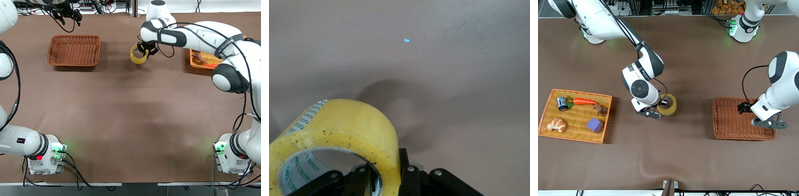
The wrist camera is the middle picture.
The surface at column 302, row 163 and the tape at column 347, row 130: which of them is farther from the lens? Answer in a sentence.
Comparing the surface at column 302, row 163 with the tape at column 347, row 130, the object at greater depth is the surface at column 302, row 163.
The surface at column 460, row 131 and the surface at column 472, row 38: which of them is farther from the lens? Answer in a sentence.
Comparing the surface at column 460, row 131 with the surface at column 472, row 38, the object at greater depth is the surface at column 460, row 131.
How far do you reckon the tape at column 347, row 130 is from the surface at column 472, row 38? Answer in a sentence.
The segment joining the tape at column 347, row 130 and the surface at column 472, row 38 has a length of 18.3 centimetres.
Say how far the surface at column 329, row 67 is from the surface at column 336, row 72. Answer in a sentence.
The Euclidean distance from the surface at column 329, row 67 to the surface at column 336, row 72 measures 1.2 centimetres.
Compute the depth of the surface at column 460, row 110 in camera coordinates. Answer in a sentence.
Seen from the camera, the surface at column 460, row 110 lies at a depth of 22.4 centimetres.
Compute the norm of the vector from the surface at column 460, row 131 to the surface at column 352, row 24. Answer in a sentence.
The distance of the surface at column 460, row 131 from the surface at column 352, row 24 is about 20.9 centimetres.
